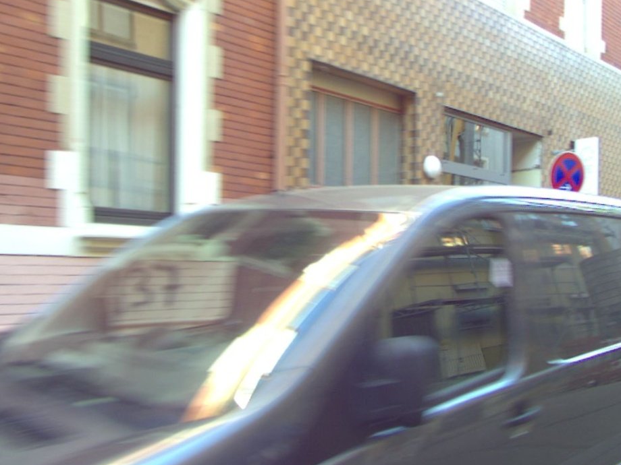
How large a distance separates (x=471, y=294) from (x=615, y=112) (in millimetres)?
12004

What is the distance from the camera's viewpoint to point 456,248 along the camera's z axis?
9.76 feet

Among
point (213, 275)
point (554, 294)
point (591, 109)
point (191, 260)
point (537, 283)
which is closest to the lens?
point (213, 275)

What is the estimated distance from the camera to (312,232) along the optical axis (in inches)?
91.8

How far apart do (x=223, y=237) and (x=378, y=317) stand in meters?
0.97

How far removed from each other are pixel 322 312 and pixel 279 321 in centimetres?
35

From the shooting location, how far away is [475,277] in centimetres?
281

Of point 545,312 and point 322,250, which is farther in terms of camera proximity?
point 545,312

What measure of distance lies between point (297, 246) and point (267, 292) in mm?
229

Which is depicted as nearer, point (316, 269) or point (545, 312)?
point (316, 269)

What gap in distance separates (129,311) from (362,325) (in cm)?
117

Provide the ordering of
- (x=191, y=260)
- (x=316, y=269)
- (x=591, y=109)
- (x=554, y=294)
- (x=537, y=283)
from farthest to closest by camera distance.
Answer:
(x=591, y=109) → (x=554, y=294) → (x=537, y=283) → (x=191, y=260) → (x=316, y=269)

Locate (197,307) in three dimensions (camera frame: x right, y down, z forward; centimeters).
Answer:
(-38, 25, 222)

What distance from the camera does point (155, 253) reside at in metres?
2.79

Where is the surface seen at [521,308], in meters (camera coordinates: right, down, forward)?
(0.78, 0.28, 2.59)

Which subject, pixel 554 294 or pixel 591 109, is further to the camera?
pixel 591 109

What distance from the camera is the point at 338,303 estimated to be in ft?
10.7

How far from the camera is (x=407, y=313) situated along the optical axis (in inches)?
114

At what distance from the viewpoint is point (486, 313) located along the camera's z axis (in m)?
2.73

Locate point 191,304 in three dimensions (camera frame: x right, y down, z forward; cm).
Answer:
(-39, 23, 213)

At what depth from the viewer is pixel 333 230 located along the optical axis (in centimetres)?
226

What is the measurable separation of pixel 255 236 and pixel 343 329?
3.12ft

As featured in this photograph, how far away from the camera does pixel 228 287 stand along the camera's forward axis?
2.12 metres
